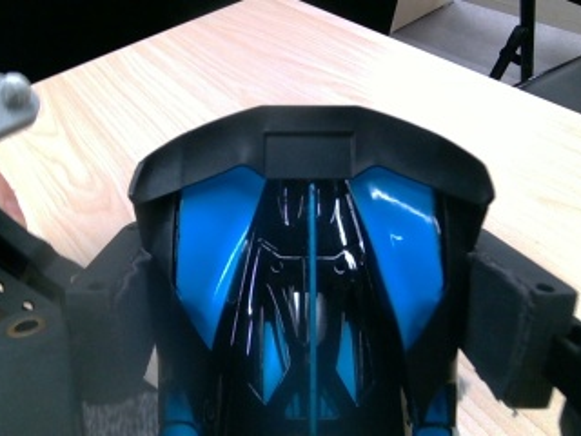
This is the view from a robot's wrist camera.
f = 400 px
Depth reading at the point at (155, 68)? 428 millimetres
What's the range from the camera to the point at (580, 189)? 284 millimetres
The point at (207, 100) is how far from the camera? 380 millimetres
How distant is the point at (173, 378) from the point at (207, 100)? 343 millimetres
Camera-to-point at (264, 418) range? 77 millimetres
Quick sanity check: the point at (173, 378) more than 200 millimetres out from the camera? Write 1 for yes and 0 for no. 0
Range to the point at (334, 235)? 76 millimetres
